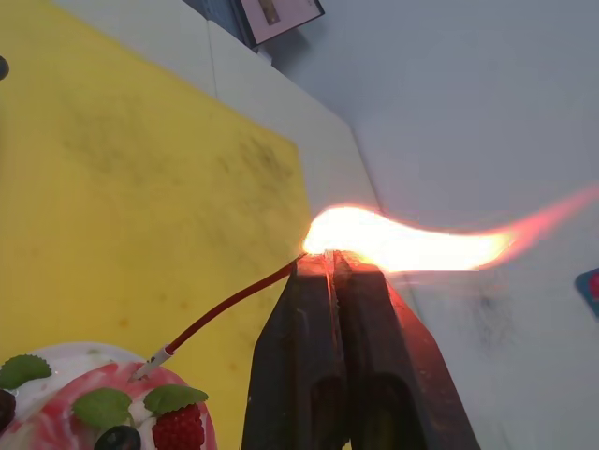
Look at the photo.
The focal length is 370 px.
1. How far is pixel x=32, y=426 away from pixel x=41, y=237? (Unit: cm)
around 12.3 centimetres
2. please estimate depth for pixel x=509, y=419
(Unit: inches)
around 20.2 inches
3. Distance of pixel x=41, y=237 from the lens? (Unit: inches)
around 8.6 inches
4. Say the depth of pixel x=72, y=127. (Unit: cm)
around 27.4 centimetres
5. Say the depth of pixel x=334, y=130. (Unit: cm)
around 76.9 centimetres
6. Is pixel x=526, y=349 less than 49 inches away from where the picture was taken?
yes
